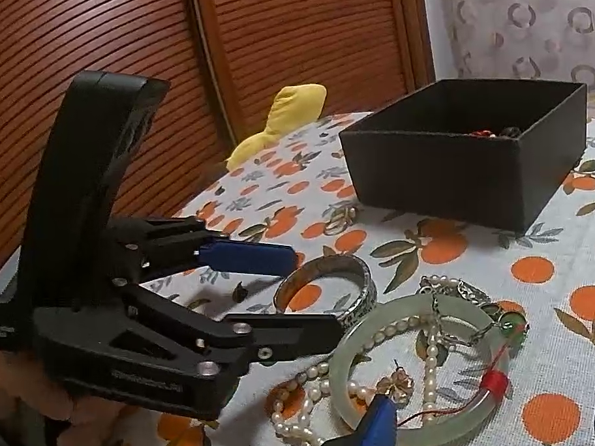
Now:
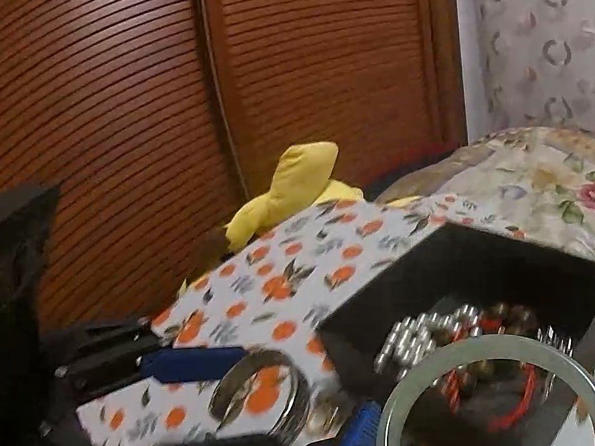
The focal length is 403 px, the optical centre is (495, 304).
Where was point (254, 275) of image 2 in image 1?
[263, 168]
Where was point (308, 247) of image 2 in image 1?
[313, 143]
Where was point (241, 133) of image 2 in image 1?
[230, 93]
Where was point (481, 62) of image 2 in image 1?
[448, 31]
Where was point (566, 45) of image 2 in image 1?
[530, 8]
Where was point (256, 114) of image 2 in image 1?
[243, 76]
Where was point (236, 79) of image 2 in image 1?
[224, 44]
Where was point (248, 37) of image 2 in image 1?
[233, 6]
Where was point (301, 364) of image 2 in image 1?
[316, 200]
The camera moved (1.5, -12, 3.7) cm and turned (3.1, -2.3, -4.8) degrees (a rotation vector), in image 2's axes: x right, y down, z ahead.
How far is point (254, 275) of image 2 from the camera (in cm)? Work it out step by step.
In image 1: (263, 168)
Lens distortion: too large to triangulate
Estimated depth ≈ 35.3 cm
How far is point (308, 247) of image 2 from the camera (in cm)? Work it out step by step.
In image 1: (313, 143)
Lens distortion: too large to triangulate
Estimated depth ≈ 38.2 cm
